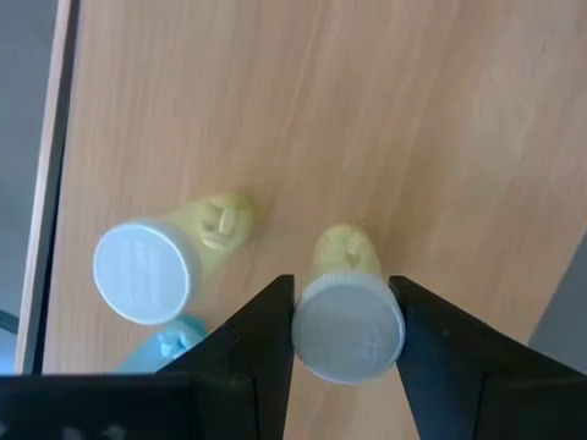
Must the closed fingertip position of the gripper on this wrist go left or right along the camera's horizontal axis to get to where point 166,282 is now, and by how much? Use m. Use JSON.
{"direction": "left", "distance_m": 0.043}

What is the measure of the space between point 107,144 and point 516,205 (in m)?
0.15

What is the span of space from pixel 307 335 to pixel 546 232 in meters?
0.10

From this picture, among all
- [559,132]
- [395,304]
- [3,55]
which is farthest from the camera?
[3,55]

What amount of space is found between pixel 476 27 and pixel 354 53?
39 millimetres

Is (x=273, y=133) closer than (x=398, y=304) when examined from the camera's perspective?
No

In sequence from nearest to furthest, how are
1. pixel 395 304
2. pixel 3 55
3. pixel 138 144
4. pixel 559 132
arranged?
pixel 395 304, pixel 559 132, pixel 138 144, pixel 3 55

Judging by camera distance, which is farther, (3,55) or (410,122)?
(3,55)

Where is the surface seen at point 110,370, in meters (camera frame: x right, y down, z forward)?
(-0.083, 0.069, 0.182)

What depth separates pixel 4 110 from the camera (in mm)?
1085

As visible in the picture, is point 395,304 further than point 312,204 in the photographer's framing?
No

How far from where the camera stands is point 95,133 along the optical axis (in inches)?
6.06

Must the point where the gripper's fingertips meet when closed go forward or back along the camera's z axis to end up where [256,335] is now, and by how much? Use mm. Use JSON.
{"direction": "back", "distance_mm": 38}

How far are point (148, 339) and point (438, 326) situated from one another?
13.6cm

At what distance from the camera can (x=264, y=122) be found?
0.464ft

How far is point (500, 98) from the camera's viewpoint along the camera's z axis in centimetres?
12.6

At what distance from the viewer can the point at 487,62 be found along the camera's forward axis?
0.407 ft

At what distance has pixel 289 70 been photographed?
0.14 m

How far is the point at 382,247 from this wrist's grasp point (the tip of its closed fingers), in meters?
0.04

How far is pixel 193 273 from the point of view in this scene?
9.3cm

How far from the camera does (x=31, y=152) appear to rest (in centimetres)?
110.7

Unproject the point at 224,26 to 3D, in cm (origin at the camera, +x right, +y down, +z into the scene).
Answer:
(-2.3, -6.6, 13.5)

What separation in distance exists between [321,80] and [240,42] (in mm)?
30

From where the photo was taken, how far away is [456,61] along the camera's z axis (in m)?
0.13

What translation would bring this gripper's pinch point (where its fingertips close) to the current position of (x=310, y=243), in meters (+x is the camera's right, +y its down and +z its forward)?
(-0.007, -0.011, 0.041)

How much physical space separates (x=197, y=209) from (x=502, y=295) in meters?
0.12

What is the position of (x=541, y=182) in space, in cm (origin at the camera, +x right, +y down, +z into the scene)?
(8.4, -1.3, 13.1)
